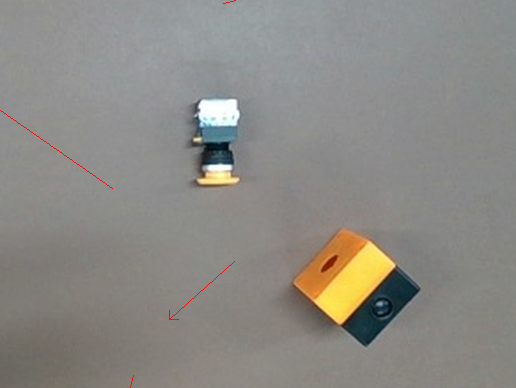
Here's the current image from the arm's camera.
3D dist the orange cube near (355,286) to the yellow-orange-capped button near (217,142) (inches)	6.8
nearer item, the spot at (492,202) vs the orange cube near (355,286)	orange cube near (355,286)
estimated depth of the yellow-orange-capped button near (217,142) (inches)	24.4
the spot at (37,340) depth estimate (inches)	24.9
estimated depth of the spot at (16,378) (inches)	24.9
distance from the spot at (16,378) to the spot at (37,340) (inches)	1.7
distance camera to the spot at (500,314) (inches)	28.4
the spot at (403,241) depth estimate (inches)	27.3
